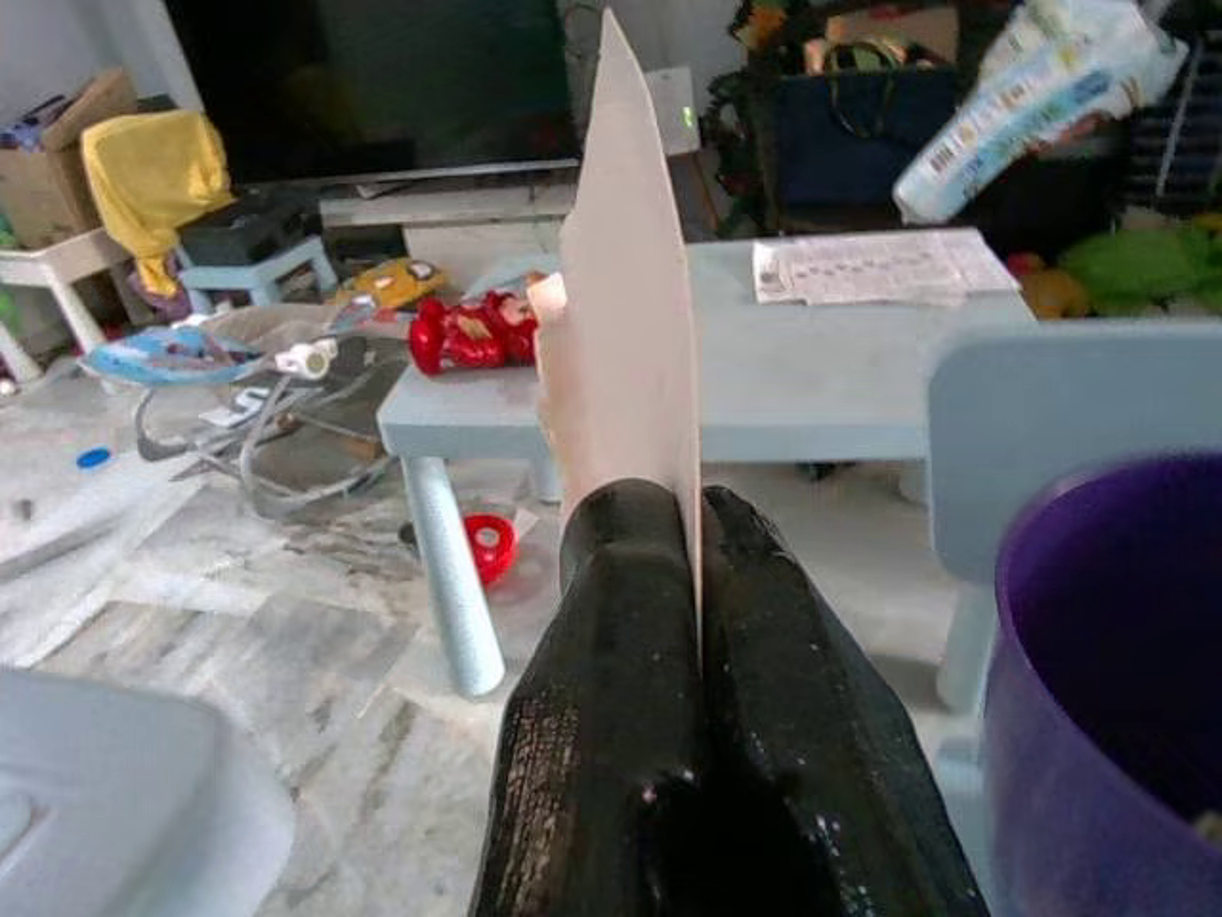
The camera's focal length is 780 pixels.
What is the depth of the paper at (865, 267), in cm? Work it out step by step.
Actual size ≈ 30.8 cm
Edge pixels: (755, 267), (1005, 267)
Apparent size = 1005 − 755 = 250 px
Depth = focal length × actual size ÷ apparent size = 780 × 30.8 ÷ 250 = 96.1 cm
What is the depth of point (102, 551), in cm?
144.4
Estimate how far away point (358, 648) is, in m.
1.17
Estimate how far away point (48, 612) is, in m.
1.32
